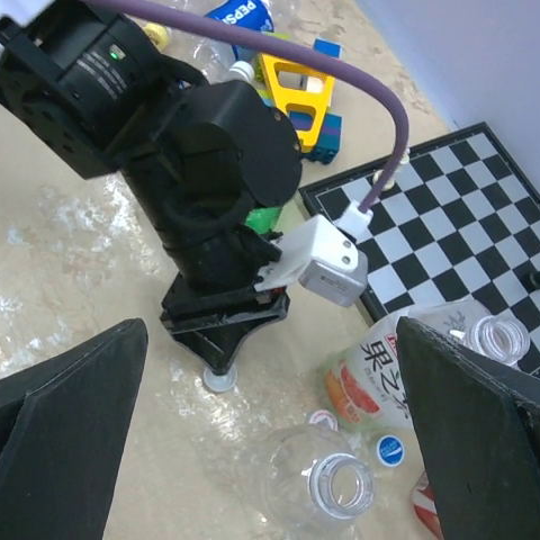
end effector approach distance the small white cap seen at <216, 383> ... 110 mm
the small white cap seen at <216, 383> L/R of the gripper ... Left
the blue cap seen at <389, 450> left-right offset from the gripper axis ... 112 mm to the right
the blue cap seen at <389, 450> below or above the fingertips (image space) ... Below
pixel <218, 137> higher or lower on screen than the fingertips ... Higher
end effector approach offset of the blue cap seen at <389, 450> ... 60 mm
